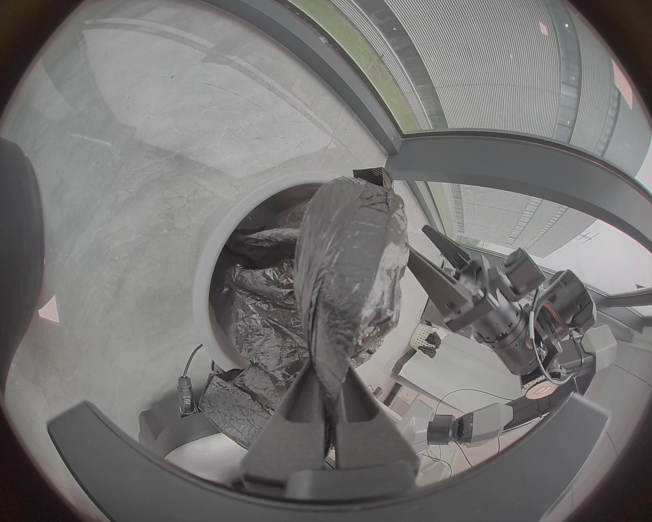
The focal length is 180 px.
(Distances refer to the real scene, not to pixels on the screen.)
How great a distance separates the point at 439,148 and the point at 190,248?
0.69 metres

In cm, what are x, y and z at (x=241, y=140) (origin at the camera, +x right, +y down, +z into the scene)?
(-15.5, -22.4, 26.8)

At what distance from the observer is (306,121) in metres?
0.34

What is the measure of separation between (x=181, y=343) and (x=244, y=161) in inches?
15.37

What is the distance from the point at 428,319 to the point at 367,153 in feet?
5.85

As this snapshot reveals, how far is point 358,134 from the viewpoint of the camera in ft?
1.46

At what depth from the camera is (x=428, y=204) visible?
83.1 centimetres

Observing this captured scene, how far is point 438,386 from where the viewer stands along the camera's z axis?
1406 millimetres

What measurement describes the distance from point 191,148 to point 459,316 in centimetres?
41.9

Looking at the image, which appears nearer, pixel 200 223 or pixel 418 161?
pixel 200 223

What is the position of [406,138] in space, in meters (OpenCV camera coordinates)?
(0.279, -0.424, 0.496)

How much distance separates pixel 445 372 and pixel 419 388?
0.34 m

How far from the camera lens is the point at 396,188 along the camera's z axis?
0.69 m

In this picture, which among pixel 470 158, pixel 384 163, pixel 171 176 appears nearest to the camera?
pixel 171 176

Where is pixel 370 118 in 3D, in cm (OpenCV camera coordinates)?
(13.2, -41.6, 41.6)

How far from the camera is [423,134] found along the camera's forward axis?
0.45 meters

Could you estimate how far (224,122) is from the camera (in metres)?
0.23

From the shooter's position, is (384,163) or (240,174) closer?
(240,174)

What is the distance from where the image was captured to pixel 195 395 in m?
0.32

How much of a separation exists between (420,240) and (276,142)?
1.02 meters

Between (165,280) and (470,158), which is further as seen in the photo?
(470,158)

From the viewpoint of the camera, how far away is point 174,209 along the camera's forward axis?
0.23m

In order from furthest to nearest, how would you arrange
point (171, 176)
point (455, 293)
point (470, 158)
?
point (470, 158) > point (171, 176) > point (455, 293)
